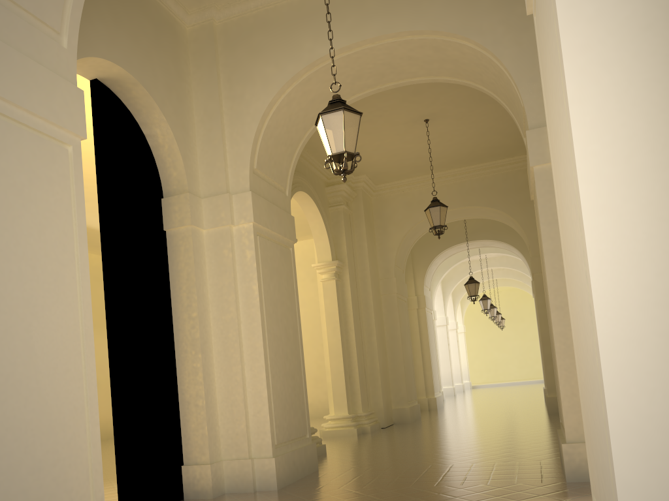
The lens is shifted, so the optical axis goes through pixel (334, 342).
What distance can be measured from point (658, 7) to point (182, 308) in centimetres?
637

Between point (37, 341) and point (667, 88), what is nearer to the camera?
point (667, 88)

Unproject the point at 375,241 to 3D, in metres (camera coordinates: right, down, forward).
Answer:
(1.16, -2.81, 15.98)

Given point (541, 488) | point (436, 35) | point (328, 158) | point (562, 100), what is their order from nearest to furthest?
point (562, 100) → point (328, 158) → point (541, 488) → point (436, 35)

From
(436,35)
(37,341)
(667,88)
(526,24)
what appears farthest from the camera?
(436,35)

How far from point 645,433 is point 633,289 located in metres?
0.53

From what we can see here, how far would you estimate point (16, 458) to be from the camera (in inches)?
152

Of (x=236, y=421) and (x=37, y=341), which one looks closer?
(x=37, y=341)

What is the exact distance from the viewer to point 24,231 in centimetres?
414

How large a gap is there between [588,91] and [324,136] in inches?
148

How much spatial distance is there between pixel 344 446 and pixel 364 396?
3.02 m

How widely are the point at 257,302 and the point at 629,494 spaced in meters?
6.03

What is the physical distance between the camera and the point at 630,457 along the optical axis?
2114 mm

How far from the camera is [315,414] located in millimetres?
21207

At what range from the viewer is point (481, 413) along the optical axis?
16.5m

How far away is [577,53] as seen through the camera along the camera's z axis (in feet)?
7.28

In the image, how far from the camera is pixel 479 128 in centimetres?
1265

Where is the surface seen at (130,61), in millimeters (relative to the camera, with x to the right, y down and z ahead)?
(-2396, -3291, 6714)

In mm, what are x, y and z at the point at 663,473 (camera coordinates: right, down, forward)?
(1194, 481, 2076)

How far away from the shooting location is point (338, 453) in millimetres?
10518

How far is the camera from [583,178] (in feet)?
7.21

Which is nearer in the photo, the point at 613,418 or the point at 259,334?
the point at 613,418

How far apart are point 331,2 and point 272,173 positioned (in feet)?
7.66
